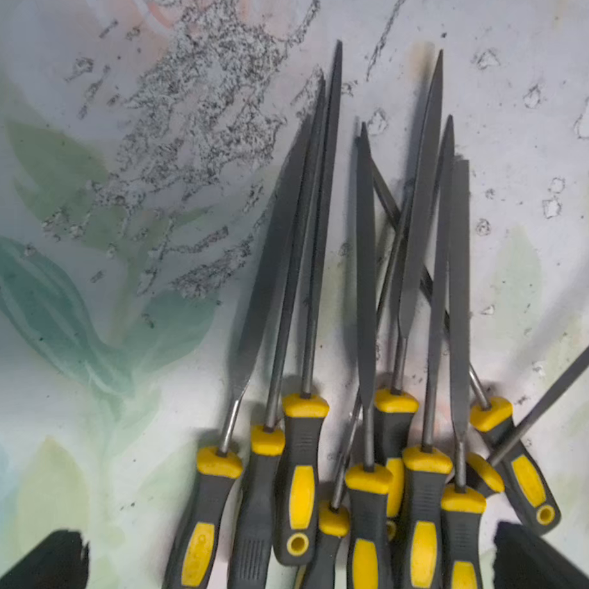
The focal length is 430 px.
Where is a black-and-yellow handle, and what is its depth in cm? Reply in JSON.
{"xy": [303, 410], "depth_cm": 15.5}
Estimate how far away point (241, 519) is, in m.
0.15
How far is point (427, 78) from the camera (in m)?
0.15
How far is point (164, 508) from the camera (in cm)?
16.1
